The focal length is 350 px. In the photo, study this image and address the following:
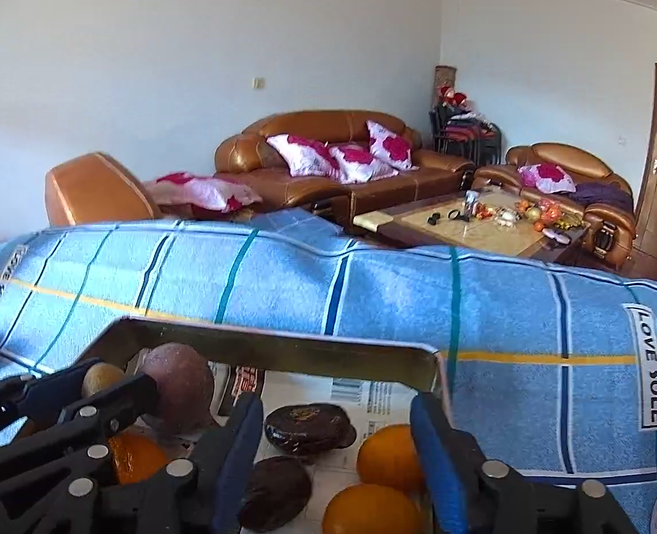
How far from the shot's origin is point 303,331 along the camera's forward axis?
8.66 inches

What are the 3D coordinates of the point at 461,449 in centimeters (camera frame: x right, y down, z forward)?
(3.4, 4.5, 7.5)

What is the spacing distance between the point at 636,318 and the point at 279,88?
2.859 m

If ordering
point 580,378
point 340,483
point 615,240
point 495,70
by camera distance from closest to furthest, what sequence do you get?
point 340,483 < point 580,378 < point 615,240 < point 495,70

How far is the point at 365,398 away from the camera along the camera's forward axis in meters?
0.193

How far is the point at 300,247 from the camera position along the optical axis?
0.268 m

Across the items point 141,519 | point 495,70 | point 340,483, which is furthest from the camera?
point 495,70

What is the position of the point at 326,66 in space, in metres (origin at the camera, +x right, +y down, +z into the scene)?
(-0.024, -1.786, 2.756)

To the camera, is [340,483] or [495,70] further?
[495,70]

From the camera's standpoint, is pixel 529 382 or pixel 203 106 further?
pixel 203 106

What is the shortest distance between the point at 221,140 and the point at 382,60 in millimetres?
1923

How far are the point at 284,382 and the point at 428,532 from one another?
0.120 metres

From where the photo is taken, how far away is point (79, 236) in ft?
0.996

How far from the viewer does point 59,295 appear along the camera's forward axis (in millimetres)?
264

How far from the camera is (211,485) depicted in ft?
0.211

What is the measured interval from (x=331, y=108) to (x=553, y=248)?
2315 mm

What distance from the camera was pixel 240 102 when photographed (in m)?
2.386

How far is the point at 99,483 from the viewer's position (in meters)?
0.060

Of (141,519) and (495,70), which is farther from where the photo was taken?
(495,70)

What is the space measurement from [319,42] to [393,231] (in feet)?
7.394

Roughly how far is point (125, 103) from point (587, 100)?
13.648 feet

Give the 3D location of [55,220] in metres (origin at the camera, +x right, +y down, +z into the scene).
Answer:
(-1.071, -0.221, 1.068)

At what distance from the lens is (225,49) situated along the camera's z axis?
213.8 centimetres
